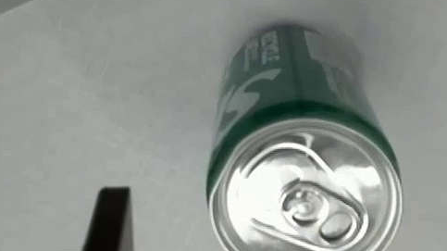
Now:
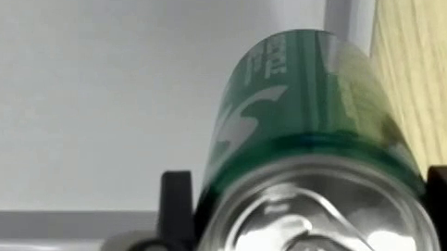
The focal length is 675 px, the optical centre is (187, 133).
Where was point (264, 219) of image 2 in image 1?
moved
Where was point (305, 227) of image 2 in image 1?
moved
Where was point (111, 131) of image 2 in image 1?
out of view
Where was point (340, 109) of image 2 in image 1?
moved
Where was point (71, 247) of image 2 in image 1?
out of view
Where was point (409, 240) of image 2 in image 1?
moved
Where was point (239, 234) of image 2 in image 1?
moved
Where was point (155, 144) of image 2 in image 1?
out of view
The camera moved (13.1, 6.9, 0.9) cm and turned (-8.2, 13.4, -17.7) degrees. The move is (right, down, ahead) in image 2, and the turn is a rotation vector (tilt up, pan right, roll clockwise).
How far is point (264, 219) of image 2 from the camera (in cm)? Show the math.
Same point in image 1: it moved, so can't triangulate
Estimated depth ≈ 14.4 cm
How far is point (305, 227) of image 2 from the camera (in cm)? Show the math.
Same point in image 1: it moved, so can't triangulate
Estimated depth ≈ 14.3 cm
